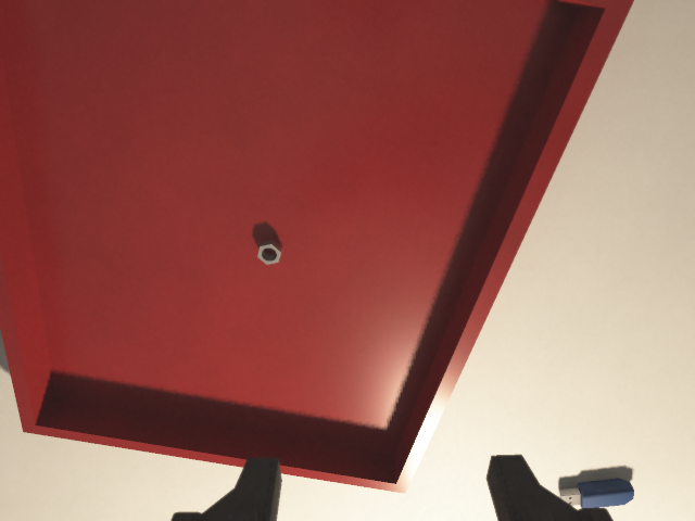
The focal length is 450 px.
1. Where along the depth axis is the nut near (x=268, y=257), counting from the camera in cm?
20.9 cm.
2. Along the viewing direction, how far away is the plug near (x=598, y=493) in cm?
28.2 cm.
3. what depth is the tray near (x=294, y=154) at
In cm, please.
18.6 cm.
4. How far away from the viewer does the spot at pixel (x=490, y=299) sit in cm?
19.6 cm.
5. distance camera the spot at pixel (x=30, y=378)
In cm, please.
23.4 cm.
